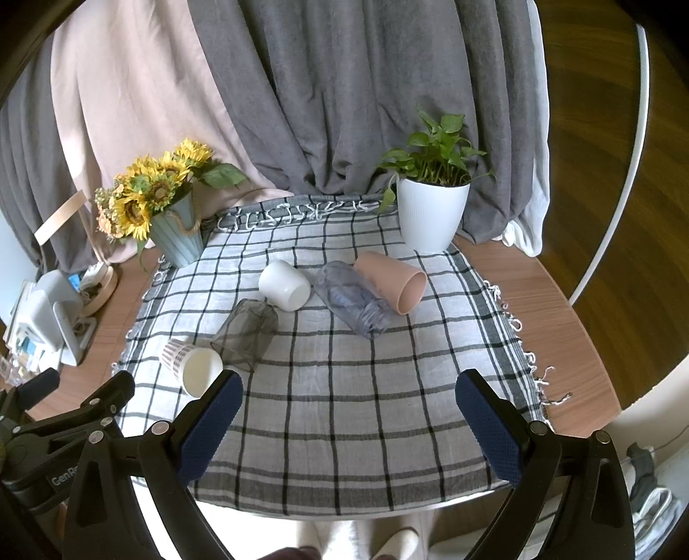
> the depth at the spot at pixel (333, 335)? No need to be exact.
~39 cm.
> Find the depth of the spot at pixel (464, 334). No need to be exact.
~37 cm.
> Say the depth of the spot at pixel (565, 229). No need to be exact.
~39 cm.
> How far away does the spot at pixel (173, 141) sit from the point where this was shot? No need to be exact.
~45 cm.
